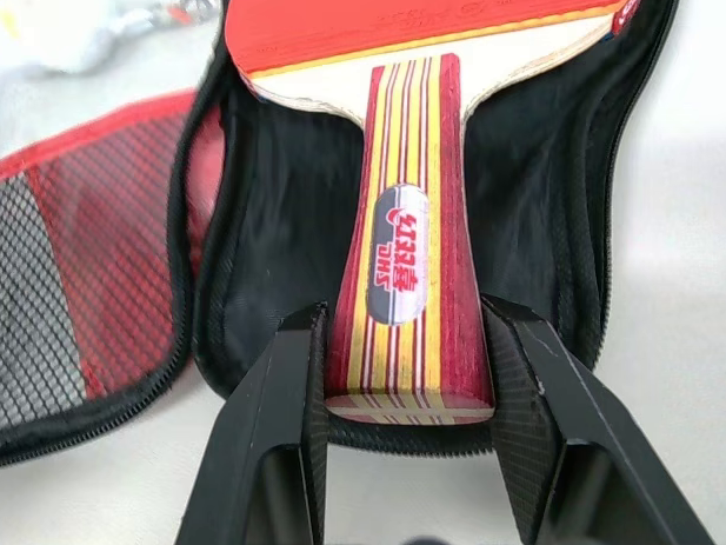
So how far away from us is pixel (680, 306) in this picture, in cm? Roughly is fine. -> 12 cm.
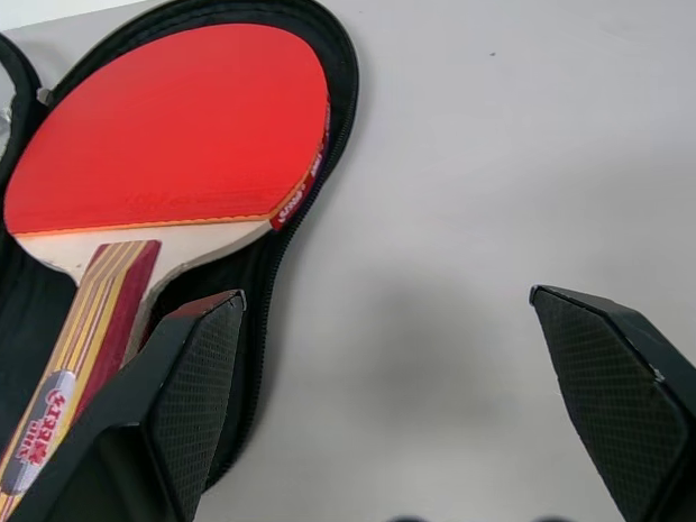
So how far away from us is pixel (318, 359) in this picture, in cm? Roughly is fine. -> 15 cm.
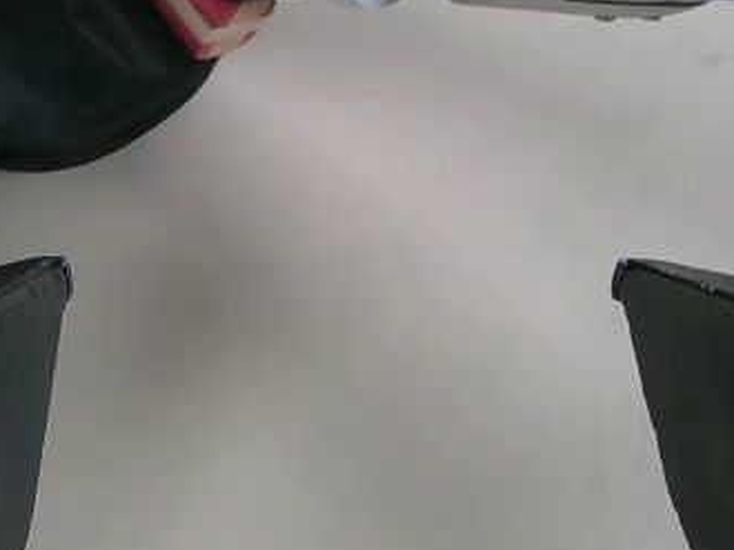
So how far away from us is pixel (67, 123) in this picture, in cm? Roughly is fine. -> 23 cm.
